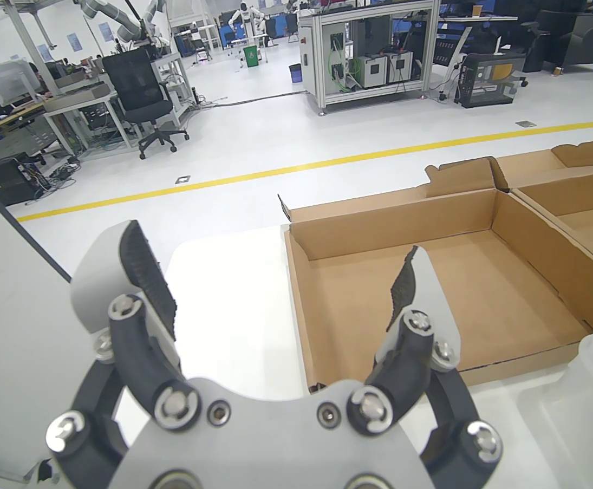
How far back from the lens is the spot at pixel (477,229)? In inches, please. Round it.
16 in

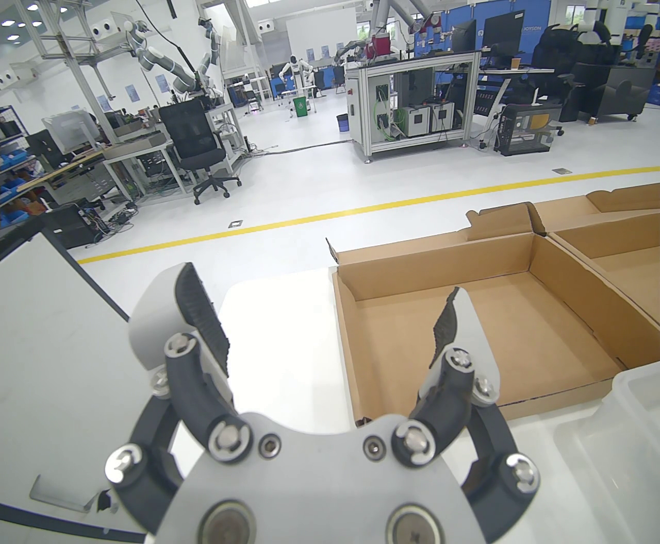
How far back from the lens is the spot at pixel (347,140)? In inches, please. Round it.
145 in

